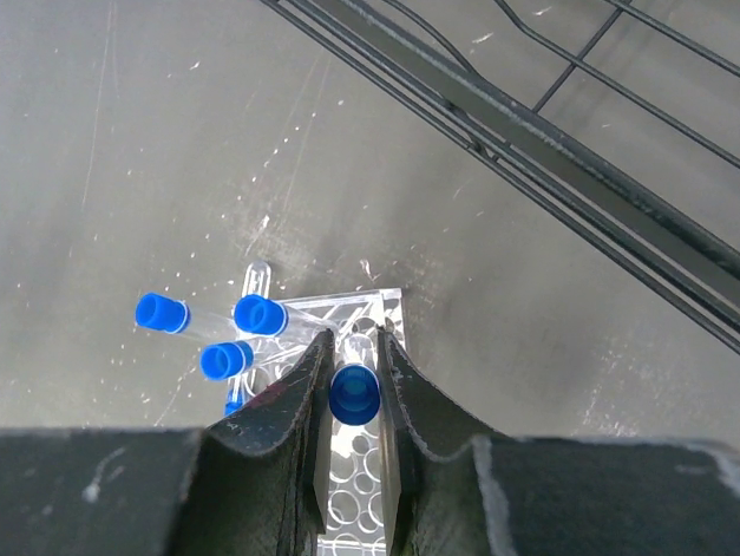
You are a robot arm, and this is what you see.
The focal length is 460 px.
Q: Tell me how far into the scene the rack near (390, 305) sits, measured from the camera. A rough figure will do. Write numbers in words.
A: two hundred twenty-three millimetres
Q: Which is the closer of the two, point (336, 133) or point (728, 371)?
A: point (728, 371)
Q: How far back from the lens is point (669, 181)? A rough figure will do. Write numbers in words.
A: one hundred ninety millimetres
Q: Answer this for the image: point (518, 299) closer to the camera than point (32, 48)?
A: yes
